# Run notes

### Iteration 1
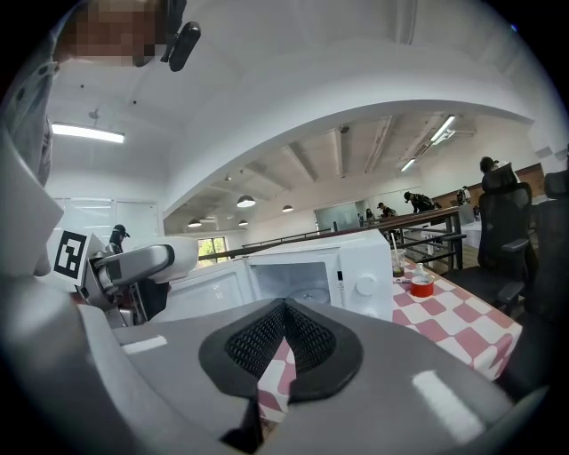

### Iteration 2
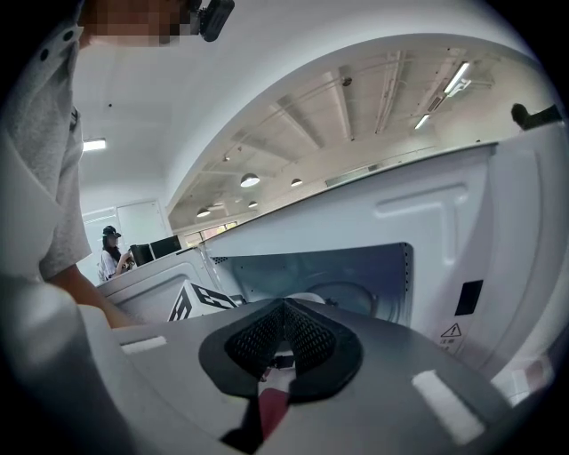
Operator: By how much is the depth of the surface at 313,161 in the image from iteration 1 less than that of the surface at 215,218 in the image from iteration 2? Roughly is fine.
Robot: 3 feet.
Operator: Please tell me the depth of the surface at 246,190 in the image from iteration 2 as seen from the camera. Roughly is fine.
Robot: 21 feet.
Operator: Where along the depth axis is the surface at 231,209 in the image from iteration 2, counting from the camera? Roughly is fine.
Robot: 19 feet.
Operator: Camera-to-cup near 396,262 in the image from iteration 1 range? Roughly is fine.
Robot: 2 feet.
